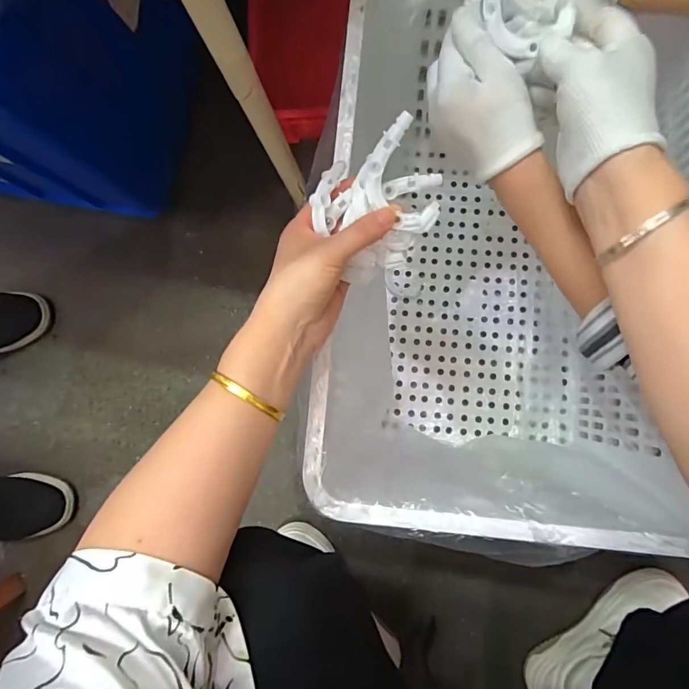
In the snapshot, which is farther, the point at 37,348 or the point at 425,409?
the point at 37,348

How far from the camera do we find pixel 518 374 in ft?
2.161

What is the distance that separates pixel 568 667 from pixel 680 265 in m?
0.584

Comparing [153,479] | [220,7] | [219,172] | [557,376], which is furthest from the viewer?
[219,172]

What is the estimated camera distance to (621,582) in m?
0.606

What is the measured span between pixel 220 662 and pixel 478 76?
17.10 inches

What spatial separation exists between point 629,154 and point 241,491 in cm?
32.1

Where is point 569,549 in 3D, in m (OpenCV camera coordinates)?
(0.187, 0.169, 0.353)

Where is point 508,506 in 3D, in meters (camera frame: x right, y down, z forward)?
(0.140, 0.138, 0.366)

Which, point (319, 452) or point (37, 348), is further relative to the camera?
point (37, 348)

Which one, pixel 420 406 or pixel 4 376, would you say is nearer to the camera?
pixel 420 406

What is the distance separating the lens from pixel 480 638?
64.6 centimetres

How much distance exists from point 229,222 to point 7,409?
504mm

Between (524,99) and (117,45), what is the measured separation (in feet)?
1.921

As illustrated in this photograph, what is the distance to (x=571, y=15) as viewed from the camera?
0.292 metres

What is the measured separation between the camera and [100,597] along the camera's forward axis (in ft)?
0.798

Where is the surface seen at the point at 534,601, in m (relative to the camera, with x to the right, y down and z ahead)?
(0.286, 0.385, 0.645)

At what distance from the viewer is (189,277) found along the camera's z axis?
770 mm

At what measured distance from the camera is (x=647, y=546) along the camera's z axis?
343mm

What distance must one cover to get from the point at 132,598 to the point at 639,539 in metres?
0.370

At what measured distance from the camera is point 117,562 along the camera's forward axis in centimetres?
25.1

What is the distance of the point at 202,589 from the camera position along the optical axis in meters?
0.255

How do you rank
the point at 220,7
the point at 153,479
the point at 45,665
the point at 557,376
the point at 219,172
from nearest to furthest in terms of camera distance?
the point at 45,665 → the point at 153,479 → the point at 220,7 → the point at 557,376 → the point at 219,172
